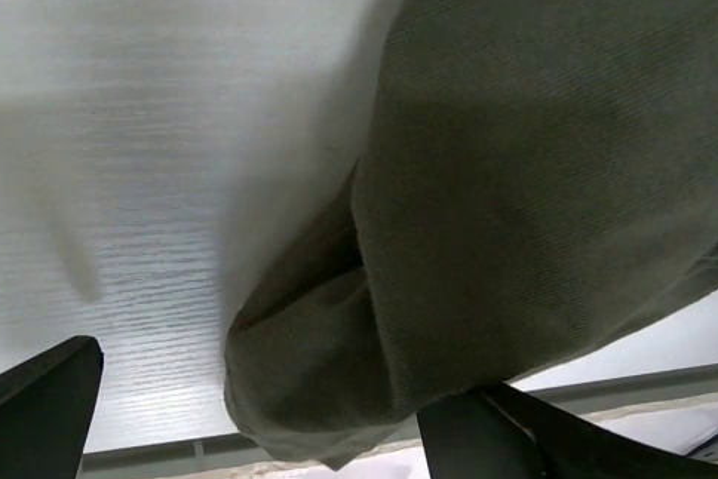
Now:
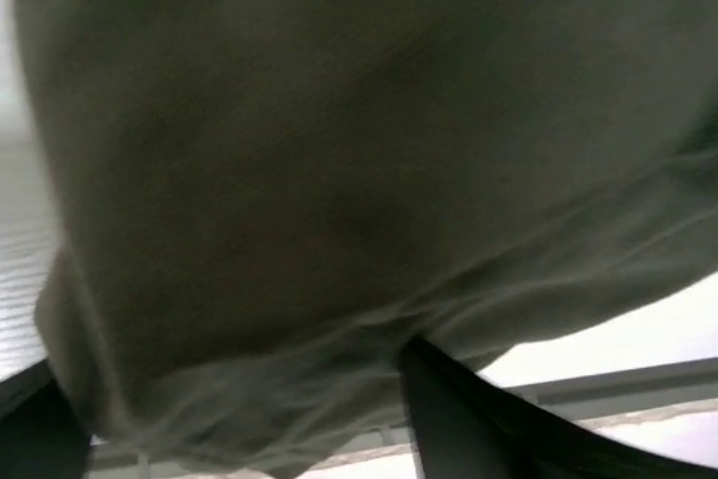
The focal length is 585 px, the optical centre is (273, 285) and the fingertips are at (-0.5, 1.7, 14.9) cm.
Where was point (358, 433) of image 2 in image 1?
[401, 428]
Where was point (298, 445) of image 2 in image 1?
[359, 439]
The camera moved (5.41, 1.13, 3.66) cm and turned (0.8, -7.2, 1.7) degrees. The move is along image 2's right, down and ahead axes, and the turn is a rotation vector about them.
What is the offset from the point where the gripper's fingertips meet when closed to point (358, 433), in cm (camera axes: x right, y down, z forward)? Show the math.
In image 1: (401, 428)
Lens distortion: small
With the camera's turn undone = (401, 428) rotated by (-0.8, 7.2, -1.7) degrees = (486, 437)
Parallax in x = 486 - 358 = 128 px
Pixels from centre = 486 - 273 = 213 px
Depth = (focal length * move right - pixels from centre * move ahead) / parallax = (585 * 5.41 - 213 * 3.66) / 128 = (3164.85 - 779.58) / 128 = 2385.27 / 128 = 18.6 cm
Right of the camera = (x - centre x) * depth / focal length = (358 - 273) * 18.6 / 585 = 2.7 cm
Down from the camera = (y - centre y) * depth / focal length = (433 - 285) * 18.6 / 585 = 4.7 cm
From the fingertips = (right, down, depth) - fingertips = (2.7, 4.7, 18.6) - (-0.5, 1.7, 14.9) = (3.2, 3.0, 3.7) cm
Is that point where the fingertips would close? no
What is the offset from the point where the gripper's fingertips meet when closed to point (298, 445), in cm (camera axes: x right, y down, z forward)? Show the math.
In image 1: (359, 439)
Lens distortion: small
With the camera's turn undone = (359, 439) rotated by (-0.8, 7.2, -1.7) degrees = (441, 448)
Parallax in x = 441 - 298 = 143 px
Pixels from centre = 441 - 273 = 168 px
Depth = (focal length * move right - pixels from centre * move ahead) / parallax = (585 * 5.41 - 168 * 3.66) / 143 = (3164.85 - 614.88) / 143 = 2549.97 / 143 = 17.8 cm
Right of the camera = (x - centre x) * depth / focal length = (298 - 273) * 17.8 / 585 = 0.8 cm
Down from the camera = (y - centre y) * depth / focal length = (445 - 285) * 17.8 / 585 = 4.9 cm
From the fingertips = (right, down, depth) - fingertips = (0.8, 4.9, 17.8) - (-0.5, 1.7, 14.9) = (1.3, 3.2, 2.9) cm
Is that point where the fingertips would close? no
